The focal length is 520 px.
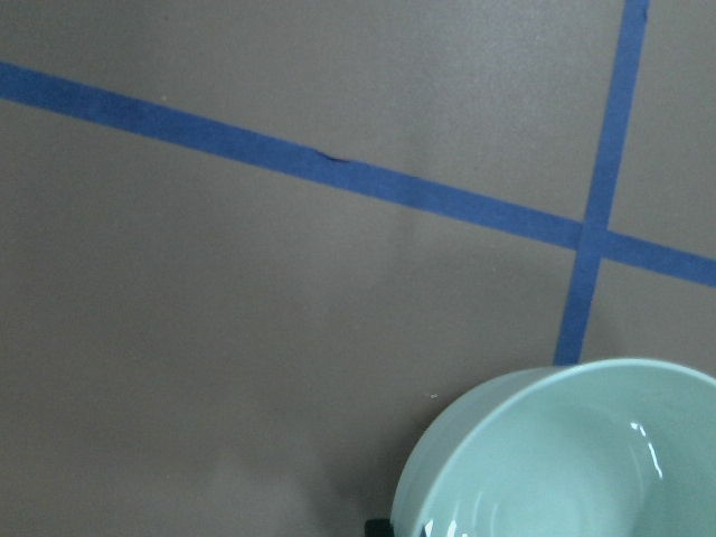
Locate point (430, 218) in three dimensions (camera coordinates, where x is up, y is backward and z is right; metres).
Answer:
(0.017, -0.170, 0.024)

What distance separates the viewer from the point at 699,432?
0.162 meters

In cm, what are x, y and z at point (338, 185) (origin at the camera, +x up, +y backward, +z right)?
(2.7, -16.4, -0.6)

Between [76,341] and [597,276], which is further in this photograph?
[597,276]

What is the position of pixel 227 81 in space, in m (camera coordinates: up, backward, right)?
(0.058, -0.157, -0.040)

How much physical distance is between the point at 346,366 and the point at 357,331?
0.46 inches

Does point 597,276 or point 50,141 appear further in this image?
point 597,276

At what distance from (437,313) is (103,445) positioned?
11.0 centimetres

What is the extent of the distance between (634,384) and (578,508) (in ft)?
0.166

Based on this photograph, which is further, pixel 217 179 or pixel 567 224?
pixel 567 224

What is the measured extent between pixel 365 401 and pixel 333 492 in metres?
0.031

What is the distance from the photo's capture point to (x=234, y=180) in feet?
0.520

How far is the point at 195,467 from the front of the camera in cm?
15.8

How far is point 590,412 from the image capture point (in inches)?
6.86

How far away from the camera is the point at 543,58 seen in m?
0.176

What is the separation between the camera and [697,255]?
18.9cm

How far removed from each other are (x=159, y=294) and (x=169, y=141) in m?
0.046

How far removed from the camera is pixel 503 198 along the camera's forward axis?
17.5 centimetres

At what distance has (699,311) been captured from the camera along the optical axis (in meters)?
0.190

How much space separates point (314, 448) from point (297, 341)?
0.113 ft

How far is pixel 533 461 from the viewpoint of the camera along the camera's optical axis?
17.4 cm
